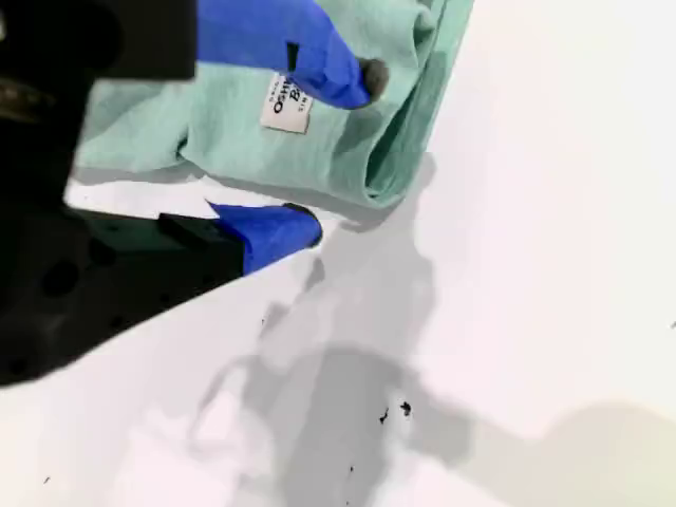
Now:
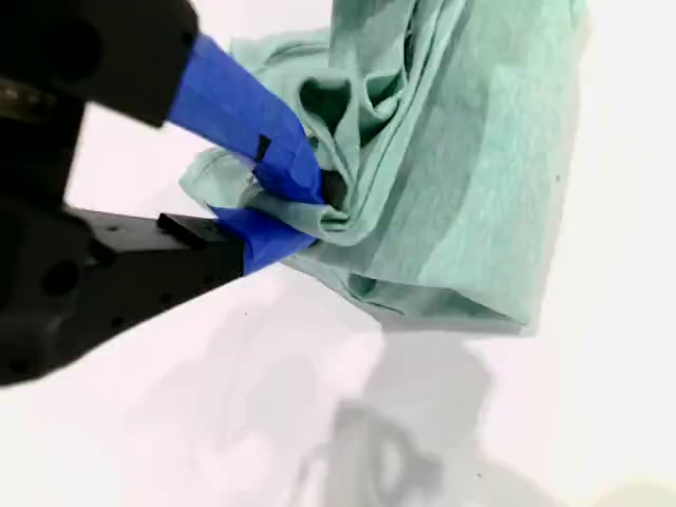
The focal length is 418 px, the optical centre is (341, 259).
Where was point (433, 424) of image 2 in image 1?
[242, 326]
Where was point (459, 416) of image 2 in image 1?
[262, 317]
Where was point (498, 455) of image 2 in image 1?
[285, 353]
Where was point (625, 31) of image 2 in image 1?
out of view
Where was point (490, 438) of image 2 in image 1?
[282, 337]
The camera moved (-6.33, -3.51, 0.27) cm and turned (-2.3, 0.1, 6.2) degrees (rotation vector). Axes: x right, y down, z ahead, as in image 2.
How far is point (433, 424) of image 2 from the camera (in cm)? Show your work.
In image 1: (242, 326)
Lens distortion: small
With the camera's turn undone = (242, 326) rotated by (2.3, -0.1, -6.2) degrees = (249, 319)
Disparity in x = 249 - 433 = -184 px
Pixels from centre = 249 - 341 = -92 px
Depth = (focal length × move right - pixels from centre × move ahead) / disparity = (418 × (-6.33) - (-92) × 0.27) / (-184) = (-2645.94 - (-24.84)) / (-184) = -2621.1 / (-184) = 14.2 cm
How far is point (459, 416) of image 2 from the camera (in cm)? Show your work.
In image 1: (262, 317)
Lens distortion: small
With the camera's turn undone = (262, 317) rotated by (2.3, -0.1, -6.2) degrees = (267, 308)
Disparity in x = 267 - 459 = -192 px
Pixels from centre = 267 - 341 = -74 px
Depth = (focal length × move right - pixels from centre × move ahead) / disparity = (418 × (-6.33) - (-74) × 0.27) / (-192) = (-2645.94 - (-19.98)) / (-192) = -2625.96 / (-192) = 13.7 cm
